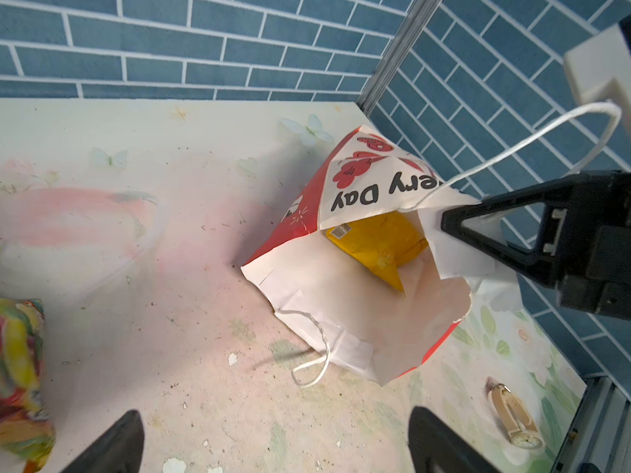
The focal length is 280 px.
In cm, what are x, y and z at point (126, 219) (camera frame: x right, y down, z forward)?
(-22.2, -1.8, 29.9)

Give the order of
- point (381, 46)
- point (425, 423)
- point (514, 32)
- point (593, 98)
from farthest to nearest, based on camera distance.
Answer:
point (381, 46) → point (514, 32) → point (593, 98) → point (425, 423)

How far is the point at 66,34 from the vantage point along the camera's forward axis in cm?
32.5

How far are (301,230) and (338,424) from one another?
0.654 ft

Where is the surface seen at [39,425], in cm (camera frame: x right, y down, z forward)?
(-18.6, 11.9, 15.3)

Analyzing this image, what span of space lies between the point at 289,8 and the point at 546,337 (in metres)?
0.746

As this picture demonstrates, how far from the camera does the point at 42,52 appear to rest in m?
0.319

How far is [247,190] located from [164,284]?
0.185 meters

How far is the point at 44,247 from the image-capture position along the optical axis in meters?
0.242

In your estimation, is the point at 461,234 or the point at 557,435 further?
the point at 557,435

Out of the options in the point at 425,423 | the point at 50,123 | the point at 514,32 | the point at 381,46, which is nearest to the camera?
the point at 425,423

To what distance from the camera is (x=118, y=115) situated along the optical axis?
0.374 meters

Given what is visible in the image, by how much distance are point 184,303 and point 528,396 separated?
523 mm

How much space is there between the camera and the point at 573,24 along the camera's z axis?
1.758ft

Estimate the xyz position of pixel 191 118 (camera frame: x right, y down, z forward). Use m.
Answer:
(-0.202, -0.175, 0.437)

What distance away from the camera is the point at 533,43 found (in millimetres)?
570

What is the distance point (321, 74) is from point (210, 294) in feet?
1.735

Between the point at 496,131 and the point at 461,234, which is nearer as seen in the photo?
the point at 461,234

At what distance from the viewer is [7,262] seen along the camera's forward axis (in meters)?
0.219

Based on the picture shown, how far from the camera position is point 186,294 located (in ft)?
0.944

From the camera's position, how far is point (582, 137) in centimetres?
54.5

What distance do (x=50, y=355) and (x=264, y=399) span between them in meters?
0.197

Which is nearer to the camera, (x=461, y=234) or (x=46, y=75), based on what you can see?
(x=461, y=234)
